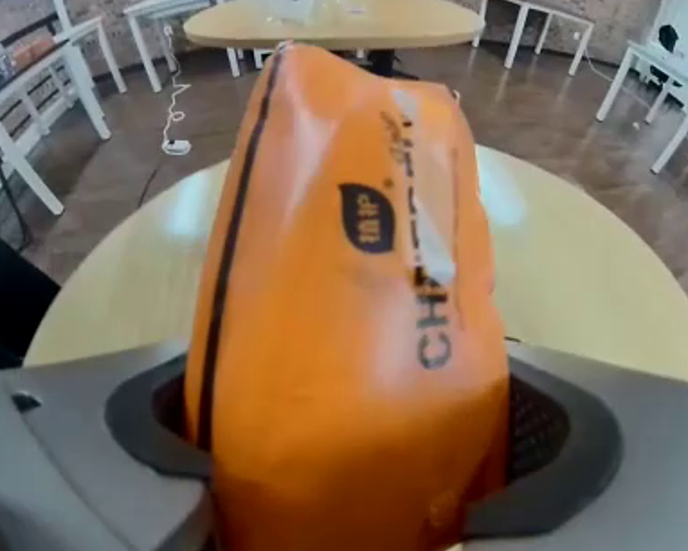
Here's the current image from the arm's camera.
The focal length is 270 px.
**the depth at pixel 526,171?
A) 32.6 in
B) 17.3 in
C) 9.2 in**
C

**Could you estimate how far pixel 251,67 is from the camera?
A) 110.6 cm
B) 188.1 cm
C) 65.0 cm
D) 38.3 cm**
B

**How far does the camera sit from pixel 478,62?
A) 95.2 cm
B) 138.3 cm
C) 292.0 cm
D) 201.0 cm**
D

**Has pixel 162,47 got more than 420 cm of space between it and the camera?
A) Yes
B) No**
B

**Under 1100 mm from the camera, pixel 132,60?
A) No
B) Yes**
A

